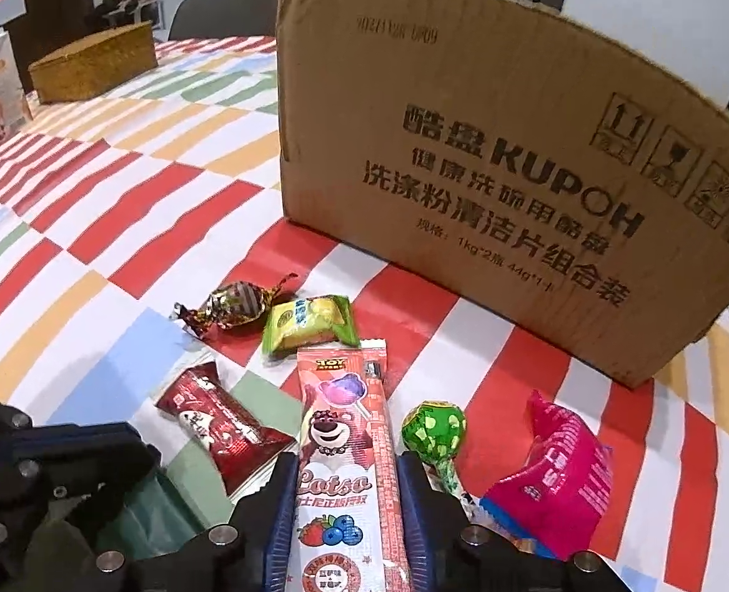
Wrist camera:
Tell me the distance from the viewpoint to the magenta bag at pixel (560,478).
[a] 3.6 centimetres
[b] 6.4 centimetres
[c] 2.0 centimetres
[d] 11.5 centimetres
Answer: d
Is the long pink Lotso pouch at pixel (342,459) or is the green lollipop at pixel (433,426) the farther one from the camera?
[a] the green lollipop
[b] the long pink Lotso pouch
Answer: a
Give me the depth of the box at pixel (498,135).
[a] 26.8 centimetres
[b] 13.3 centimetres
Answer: b
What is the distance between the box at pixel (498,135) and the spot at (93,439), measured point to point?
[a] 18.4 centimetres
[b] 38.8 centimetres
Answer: a
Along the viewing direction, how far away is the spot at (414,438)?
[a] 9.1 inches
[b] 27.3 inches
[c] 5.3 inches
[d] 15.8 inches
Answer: c
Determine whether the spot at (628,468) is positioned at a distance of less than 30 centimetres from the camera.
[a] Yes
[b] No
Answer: a
